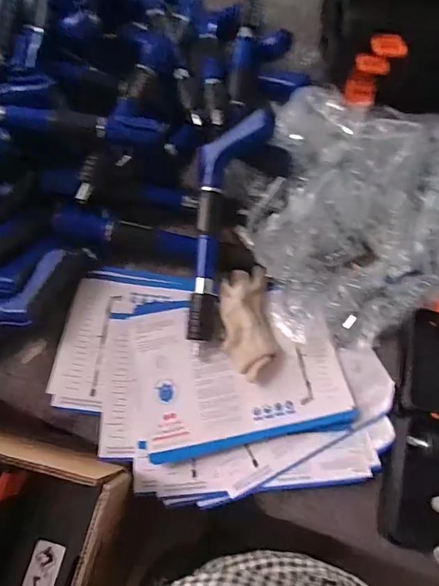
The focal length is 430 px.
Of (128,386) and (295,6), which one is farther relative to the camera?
(295,6)

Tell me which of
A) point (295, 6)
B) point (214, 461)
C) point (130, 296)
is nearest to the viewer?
point (214, 461)

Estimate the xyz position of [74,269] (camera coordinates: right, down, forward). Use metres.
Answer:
(-0.199, -0.032, 0.595)

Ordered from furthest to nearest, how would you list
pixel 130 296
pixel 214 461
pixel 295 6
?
pixel 295 6, pixel 130 296, pixel 214 461

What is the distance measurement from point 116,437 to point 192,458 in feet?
0.32

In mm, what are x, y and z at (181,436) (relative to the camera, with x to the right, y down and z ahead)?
(-47, 177, 536)

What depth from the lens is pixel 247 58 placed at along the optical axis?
687 mm

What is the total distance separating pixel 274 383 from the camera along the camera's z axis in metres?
0.57

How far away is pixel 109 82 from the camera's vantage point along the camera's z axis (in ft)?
2.14

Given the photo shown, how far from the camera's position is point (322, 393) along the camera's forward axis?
563 mm

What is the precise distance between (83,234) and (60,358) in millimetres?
169

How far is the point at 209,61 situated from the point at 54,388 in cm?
53.5

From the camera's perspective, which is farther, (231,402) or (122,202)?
(122,202)

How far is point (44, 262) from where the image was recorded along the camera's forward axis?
54.5cm

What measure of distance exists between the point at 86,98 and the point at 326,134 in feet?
1.13

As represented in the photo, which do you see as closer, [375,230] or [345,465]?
[345,465]

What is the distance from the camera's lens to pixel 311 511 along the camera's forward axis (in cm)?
53.8

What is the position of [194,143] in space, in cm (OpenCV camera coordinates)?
(-3.7, -22.4, 64.9)

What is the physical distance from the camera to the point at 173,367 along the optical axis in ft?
1.85

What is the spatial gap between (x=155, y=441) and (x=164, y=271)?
0.23 meters

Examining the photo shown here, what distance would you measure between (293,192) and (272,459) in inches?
14.03

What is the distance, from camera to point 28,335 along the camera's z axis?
0.58 metres

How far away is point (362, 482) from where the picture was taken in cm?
52.5
